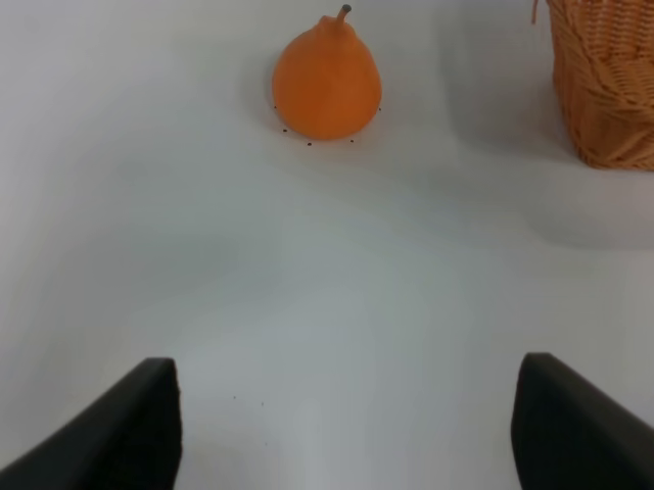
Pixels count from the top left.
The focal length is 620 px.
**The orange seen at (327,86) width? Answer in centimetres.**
8.3 centimetres

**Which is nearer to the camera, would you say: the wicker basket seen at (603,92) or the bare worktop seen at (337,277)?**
the wicker basket

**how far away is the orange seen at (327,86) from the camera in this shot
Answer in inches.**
17.5 inches

